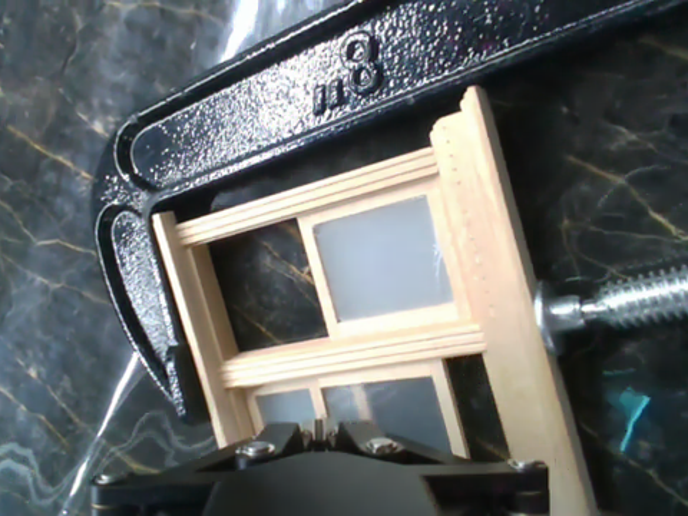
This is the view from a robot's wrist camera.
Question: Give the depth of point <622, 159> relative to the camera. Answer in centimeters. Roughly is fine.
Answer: 21 cm

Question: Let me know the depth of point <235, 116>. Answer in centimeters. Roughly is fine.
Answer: 25 cm

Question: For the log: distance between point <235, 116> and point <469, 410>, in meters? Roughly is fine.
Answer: 0.14 m

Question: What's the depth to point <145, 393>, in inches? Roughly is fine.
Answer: 12 in

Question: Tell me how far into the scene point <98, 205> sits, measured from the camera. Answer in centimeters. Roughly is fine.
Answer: 29 cm

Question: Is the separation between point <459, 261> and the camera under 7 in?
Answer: no

